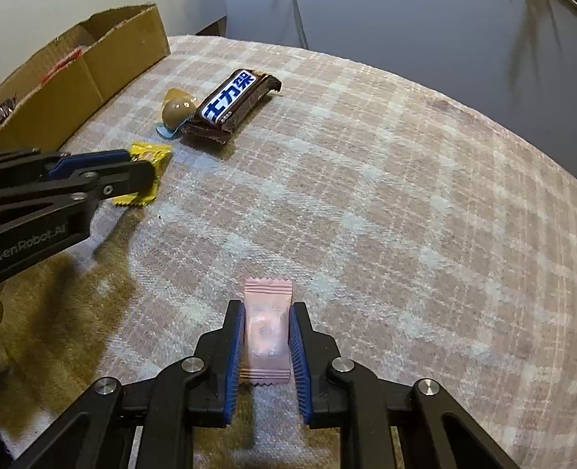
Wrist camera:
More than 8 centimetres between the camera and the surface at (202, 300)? yes
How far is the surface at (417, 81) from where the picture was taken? around 54.8 centimetres
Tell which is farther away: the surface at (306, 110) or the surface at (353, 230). the surface at (306, 110)
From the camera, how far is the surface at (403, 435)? around 6.3 centimetres
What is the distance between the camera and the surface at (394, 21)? around 45.2 centimetres
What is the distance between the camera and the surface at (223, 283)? around 13.8 centimetres
